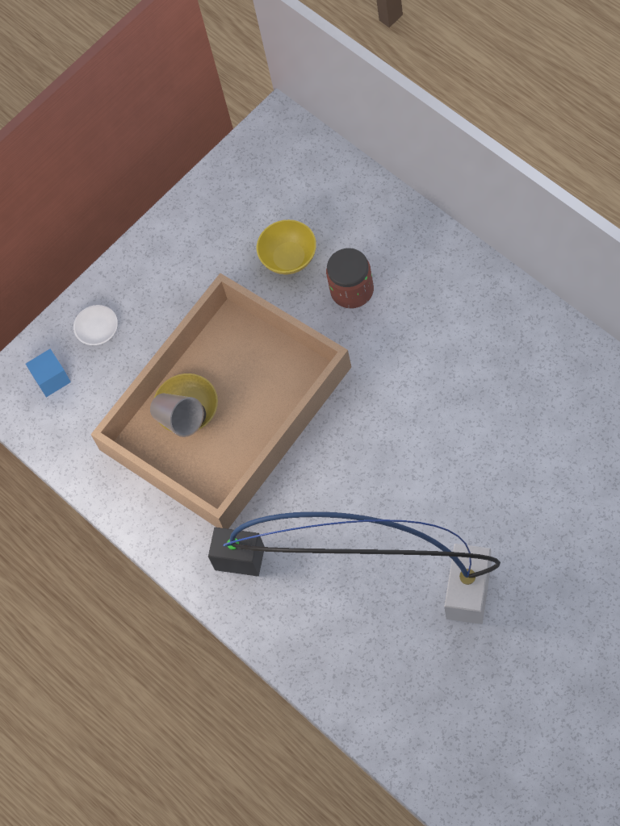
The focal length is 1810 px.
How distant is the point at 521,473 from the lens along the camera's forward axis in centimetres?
329.6

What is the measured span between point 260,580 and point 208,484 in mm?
213

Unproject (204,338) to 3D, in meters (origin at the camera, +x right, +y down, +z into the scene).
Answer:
(-0.202, -0.143, 3.478)

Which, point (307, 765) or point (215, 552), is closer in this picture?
point (215, 552)

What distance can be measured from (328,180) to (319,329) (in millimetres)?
330

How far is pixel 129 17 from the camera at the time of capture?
3583 mm

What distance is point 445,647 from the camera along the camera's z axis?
3.180 m

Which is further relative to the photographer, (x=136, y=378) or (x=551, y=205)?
(x=136, y=378)

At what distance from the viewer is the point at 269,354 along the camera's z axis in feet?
11.312

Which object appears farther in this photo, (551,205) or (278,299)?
(278,299)

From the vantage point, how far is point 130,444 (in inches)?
134.05

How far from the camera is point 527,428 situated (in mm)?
3330

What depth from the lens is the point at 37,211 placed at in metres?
3.748

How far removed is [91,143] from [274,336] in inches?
24.71

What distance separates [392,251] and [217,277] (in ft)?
1.139

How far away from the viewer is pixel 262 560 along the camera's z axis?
3284 mm

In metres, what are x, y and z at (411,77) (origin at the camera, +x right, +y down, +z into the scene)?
(0.250, -0.829, 4.467)
